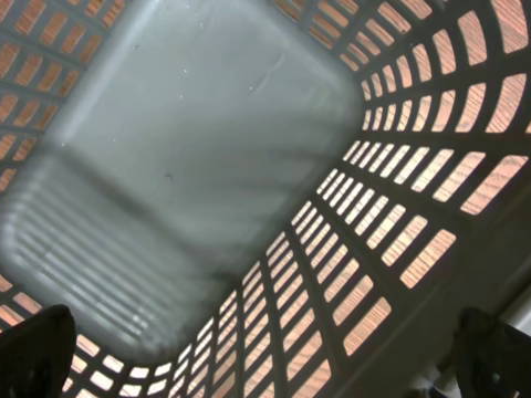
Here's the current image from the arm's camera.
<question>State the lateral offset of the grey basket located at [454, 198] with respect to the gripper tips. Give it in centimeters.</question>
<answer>That's 8.1 cm to the right.</answer>
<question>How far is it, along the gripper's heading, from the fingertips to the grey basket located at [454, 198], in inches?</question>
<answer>Approximately 2.4 in.</answer>
